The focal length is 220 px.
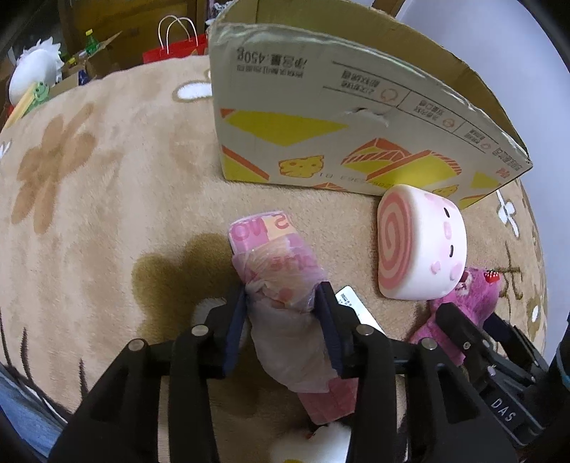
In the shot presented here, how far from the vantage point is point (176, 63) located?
0.596ft

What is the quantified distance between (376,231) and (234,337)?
127 mm

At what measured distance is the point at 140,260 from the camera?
0.387 ft

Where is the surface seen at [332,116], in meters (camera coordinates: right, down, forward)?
(0.022, -0.051, 0.087)

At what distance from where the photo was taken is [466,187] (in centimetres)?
13.2

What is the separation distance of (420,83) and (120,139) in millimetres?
211

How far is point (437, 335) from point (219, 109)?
18.4cm

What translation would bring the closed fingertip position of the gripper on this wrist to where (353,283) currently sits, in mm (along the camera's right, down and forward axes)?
(48, -1, 9)

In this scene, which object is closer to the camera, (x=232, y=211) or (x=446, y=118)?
(x=446, y=118)

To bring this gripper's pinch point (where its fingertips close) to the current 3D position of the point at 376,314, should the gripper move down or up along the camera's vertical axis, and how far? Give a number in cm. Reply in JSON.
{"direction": "down", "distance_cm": 2.2}

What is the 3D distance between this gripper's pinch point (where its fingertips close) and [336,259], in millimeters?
42

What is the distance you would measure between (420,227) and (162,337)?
0.539 ft

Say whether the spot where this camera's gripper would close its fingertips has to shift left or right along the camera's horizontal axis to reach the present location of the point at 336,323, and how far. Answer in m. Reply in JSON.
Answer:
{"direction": "right", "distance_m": 0.021}

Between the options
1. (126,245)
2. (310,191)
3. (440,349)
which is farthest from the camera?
(310,191)

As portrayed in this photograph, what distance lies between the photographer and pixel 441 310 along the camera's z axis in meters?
0.113

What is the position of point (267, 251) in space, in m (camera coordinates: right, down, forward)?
(-0.008, 0.011, 0.122)

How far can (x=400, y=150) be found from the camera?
4.09 inches

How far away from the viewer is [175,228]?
0.425ft

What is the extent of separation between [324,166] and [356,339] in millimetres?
97

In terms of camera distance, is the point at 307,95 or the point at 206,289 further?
the point at 206,289

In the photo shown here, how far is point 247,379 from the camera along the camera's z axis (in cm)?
10.9

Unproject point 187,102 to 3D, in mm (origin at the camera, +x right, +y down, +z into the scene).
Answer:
(-88, -120, 164)

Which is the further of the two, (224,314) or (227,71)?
(224,314)

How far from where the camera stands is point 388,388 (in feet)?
0.150

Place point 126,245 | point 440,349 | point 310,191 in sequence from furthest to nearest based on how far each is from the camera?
point 310,191
point 126,245
point 440,349

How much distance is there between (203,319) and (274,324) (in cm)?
4.8

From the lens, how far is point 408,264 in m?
0.110
